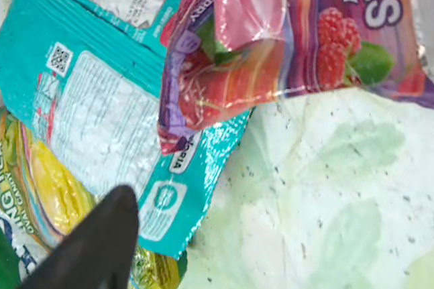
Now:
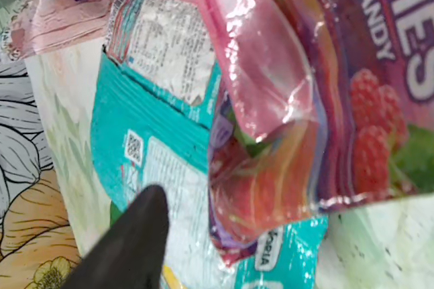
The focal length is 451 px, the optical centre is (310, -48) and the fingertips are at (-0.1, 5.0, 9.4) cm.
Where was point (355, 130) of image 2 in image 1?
[318, 45]
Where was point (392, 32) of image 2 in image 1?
out of view
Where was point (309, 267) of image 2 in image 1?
[212, 176]
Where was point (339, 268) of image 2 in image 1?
[226, 187]
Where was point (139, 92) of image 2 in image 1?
[76, 9]
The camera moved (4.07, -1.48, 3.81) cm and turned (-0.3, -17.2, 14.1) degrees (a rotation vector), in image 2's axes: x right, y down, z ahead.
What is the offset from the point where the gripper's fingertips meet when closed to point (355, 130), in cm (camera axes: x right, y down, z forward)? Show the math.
Match in image 1: (318, 45)
Lens distortion: small
Corrected for the turn = (318, 45) rotated by (0.3, 17.2, -14.1) degrees = (481, 26)
Shift in x = 481 - 355 = 126 px
Pixels from centre = 481 - 310 = 171 px
Depth = (focal length * move right - pixels from centre * move ahead) / shift = (451 * 4.07 - 171 * 3.81) / 126 = (1835.57 - 651.51) / 126 = 1184.06 / 126 = 9.4 cm
Right of the camera: about 0.9 cm
Down from the camera: about 3.5 cm
From the fingertips = (right, down, depth) - fingertips = (0.9, 3.5, 9.4) - (-0.1, 5.0, 9.4) = (1.0, -1.5, 0.0) cm
Between the fingers? maybe
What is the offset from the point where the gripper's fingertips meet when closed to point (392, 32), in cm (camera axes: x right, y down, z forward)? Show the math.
Match in image 1: out of view, so can't triangulate
Depth: about 8.7 cm
Right of the camera = (x - centre x) * depth / focal length = (392 - 310) * 8.7 / 451 = 1.6 cm
Down from the camera = (y - centre y) * depth / focal length = (32 - (-48)) * 8.7 / 451 = 1.5 cm
From the fingertips = (right, down, depth) - fingertips = (1.6, 1.5, 8.7) - (-0.1, 5.0, 9.4) = (1.7, -3.5, -0.7) cm
Between the fingers? no
